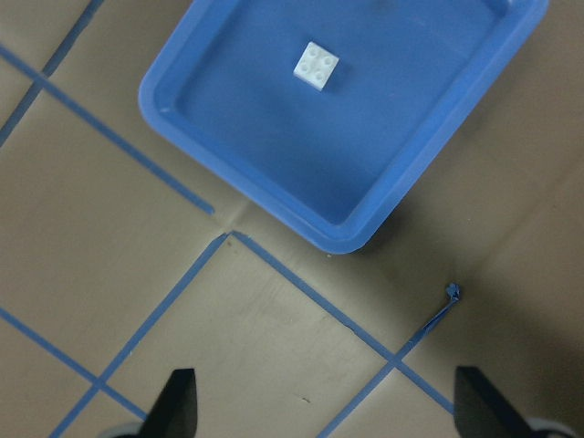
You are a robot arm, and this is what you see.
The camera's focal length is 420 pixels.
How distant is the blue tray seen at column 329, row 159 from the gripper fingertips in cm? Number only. 30.3
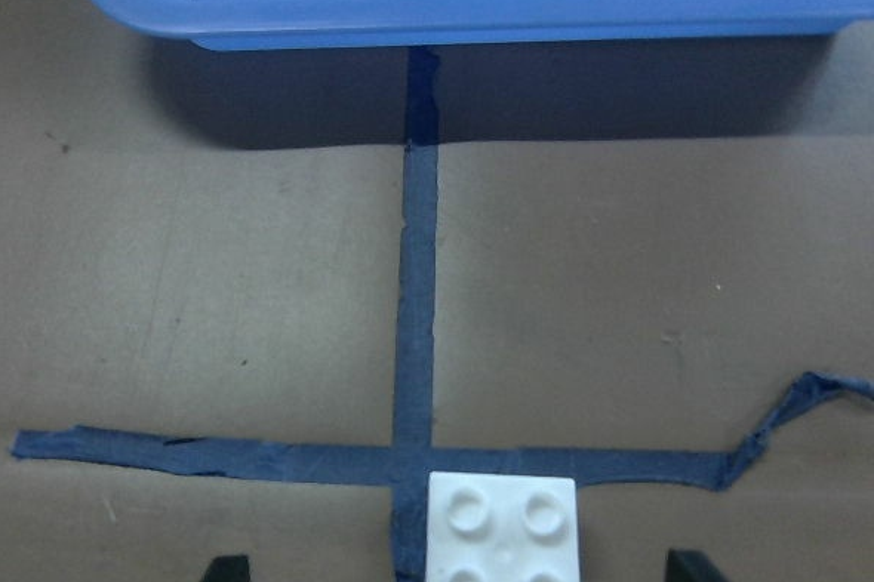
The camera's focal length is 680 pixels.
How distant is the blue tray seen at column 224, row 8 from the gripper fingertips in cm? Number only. 15.9
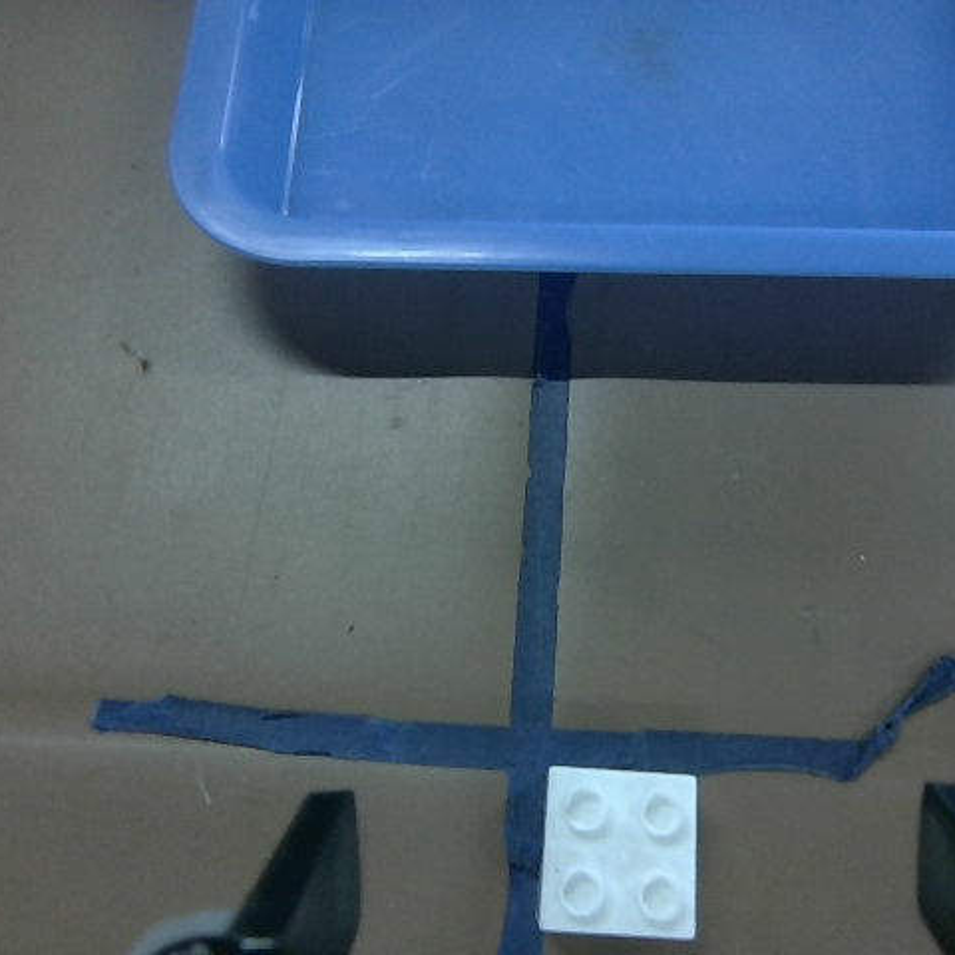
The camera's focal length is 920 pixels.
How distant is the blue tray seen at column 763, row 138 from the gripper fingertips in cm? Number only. 21.1
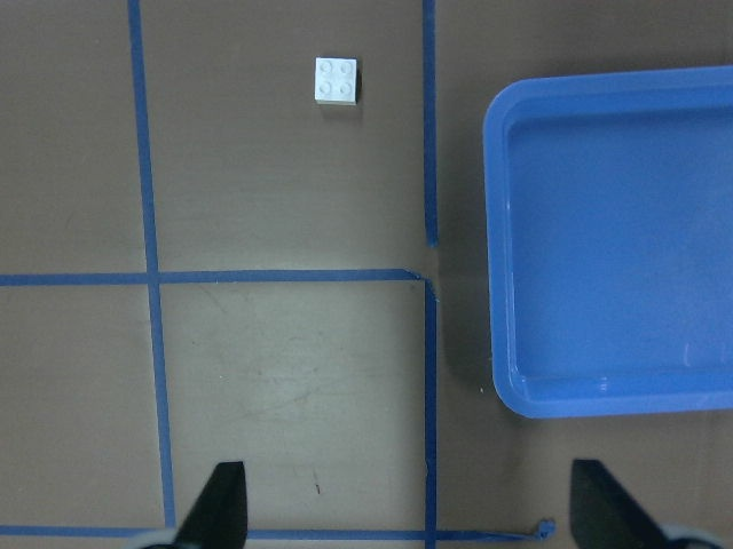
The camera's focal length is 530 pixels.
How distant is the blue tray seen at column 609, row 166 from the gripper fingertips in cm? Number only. 34.6
